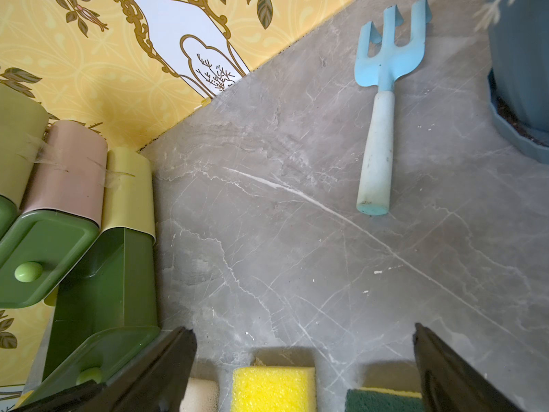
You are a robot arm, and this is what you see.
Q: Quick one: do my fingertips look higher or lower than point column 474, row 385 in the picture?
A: higher
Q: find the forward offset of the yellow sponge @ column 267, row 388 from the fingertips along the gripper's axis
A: 4.1 cm
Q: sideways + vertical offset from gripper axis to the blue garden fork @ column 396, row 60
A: 8.9 cm to the right, 10.5 cm up
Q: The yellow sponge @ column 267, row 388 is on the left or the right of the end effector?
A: left
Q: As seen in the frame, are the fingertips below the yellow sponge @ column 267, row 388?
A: no
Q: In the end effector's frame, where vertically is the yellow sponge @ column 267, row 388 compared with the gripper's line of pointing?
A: 11.3 cm down
